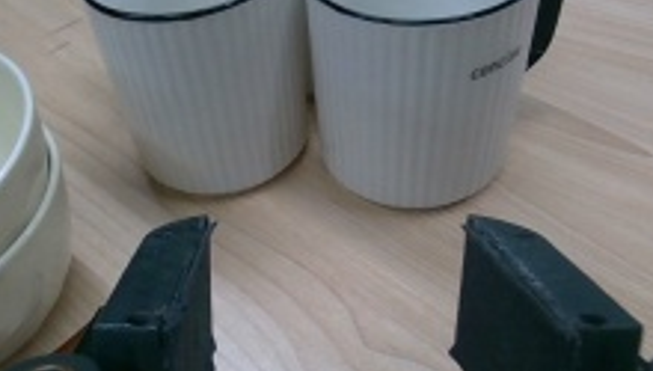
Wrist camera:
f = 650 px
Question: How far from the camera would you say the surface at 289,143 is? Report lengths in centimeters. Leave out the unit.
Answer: 29.4

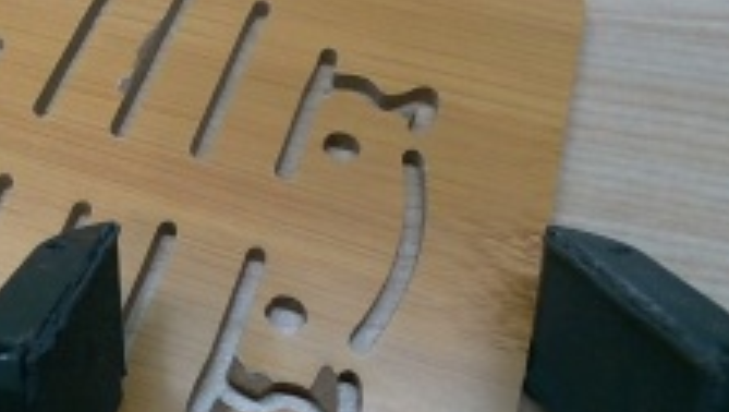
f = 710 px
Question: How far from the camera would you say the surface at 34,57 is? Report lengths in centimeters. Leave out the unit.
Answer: 12.7

